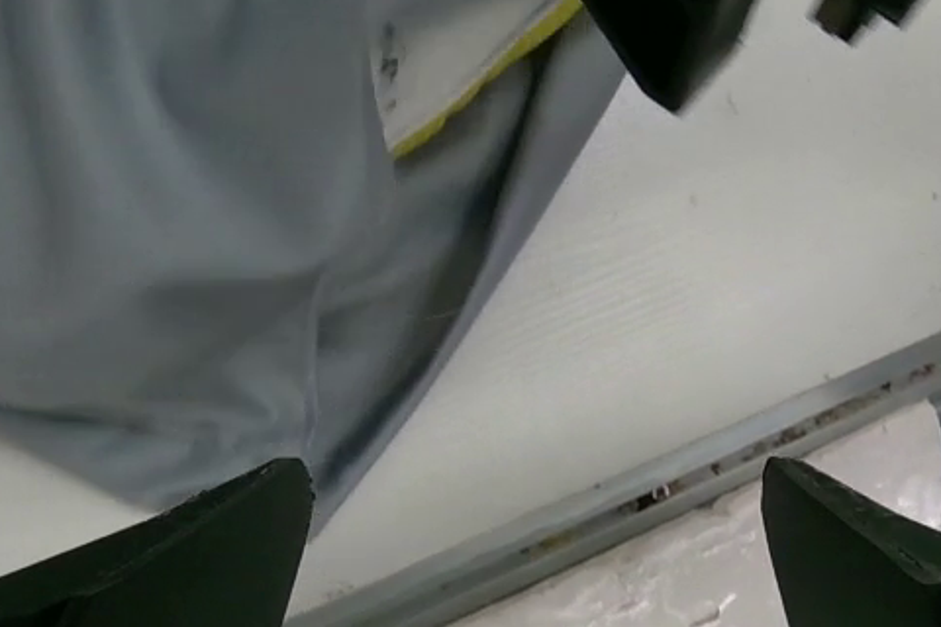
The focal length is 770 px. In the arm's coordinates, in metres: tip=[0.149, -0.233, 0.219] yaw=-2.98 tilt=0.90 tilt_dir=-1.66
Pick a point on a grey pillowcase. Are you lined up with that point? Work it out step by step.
Grey pillowcase: at (142, 204)
Where the gripper would land, going straight down: (413, 412)
Gap right in the image ≈ -0.089 m
Gap up in the image ≈ 0.069 m
Image right, in the arm's axes = (cos(yaw), sin(yaw)) = (cos(-2.98), sin(-2.98)) = (-0.987, -0.161)
Image up, in the arm's axes = (-sin(yaw), cos(yaw)) = (0.161, -0.987)
Move = gap right × image right + gap up × image up = -0.089 × (-0.987, -0.161) + 0.069 × (0.161, -0.987) = (0.099, -0.054) m
New position = tip + move = (0.149, -0.233) + (0.099, -0.054) = (0.248, -0.287) m
Length of the move = √(0.099² + (-0.054)²) = 0.113 m
Lined up (within 0.02 m)? 0.113 ≥ 0.02, so no
